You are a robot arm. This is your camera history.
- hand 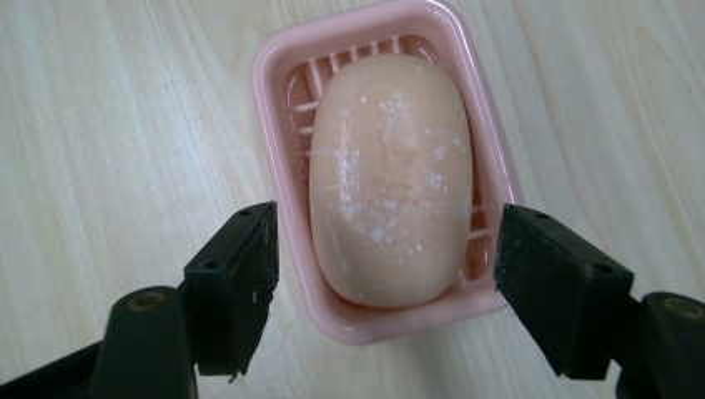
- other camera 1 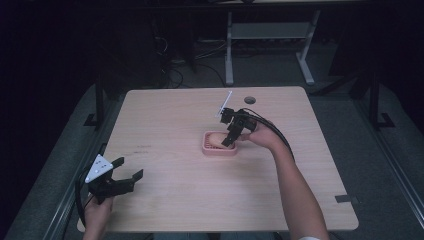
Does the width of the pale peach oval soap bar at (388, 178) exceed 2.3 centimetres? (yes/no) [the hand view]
yes
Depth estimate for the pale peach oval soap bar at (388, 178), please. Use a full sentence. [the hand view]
In camera coordinates, the pale peach oval soap bar at (388, 178) has a depth of 12.0 centimetres.
